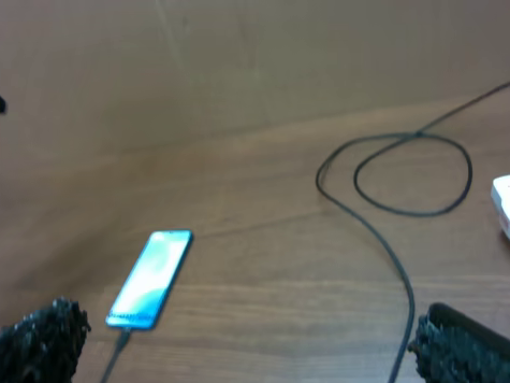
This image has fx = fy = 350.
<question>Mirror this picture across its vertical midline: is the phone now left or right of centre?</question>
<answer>Right.</answer>
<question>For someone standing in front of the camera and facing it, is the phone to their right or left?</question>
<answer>Right.</answer>
